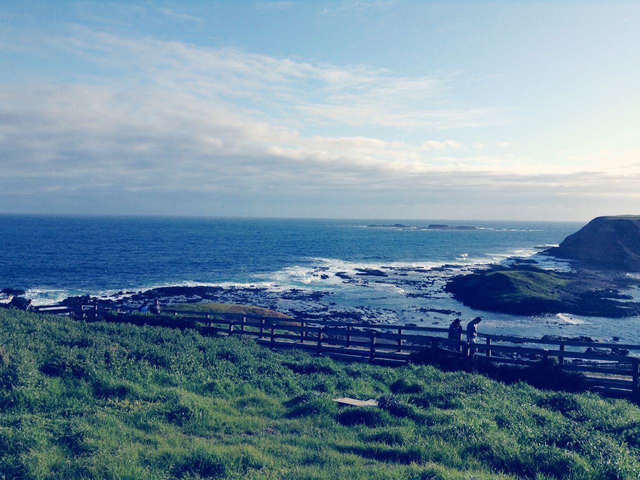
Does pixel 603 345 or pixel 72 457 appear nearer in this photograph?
pixel 72 457

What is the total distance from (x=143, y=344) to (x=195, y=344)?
1.76 m

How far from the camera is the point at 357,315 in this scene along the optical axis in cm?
4171

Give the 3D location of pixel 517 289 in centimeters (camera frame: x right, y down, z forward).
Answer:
(2296, 578, 4836)

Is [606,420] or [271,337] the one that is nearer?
[606,420]

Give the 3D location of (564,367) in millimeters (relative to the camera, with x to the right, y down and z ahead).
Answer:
(8650, 4523, 14703)

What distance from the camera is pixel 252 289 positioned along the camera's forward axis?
178ft

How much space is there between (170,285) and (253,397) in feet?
161

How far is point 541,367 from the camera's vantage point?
583 inches

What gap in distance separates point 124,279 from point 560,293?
57322 mm

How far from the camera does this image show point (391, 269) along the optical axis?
256 feet

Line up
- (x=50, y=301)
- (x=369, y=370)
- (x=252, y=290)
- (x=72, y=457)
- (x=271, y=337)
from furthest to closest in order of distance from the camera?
(x=252, y=290), (x=50, y=301), (x=271, y=337), (x=369, y=370), (x=72, y=457)

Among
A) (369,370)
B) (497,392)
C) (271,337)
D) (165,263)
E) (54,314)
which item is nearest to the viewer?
(497,392)

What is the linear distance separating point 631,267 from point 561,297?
42.7 metres

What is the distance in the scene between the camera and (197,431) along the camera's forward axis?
8576 millimetres

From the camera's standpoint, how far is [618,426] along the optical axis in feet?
29.8

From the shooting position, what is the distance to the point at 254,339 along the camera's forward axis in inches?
747

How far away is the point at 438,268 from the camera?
3053 inches

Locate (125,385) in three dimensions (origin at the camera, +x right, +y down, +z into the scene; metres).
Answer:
(-4.81, 3.61, 10.28)

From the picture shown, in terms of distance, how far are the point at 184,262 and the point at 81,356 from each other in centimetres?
7024

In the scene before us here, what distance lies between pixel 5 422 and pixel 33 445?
4.58 feet

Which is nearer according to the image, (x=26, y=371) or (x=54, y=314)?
(x=26, y=371)

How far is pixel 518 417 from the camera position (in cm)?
935
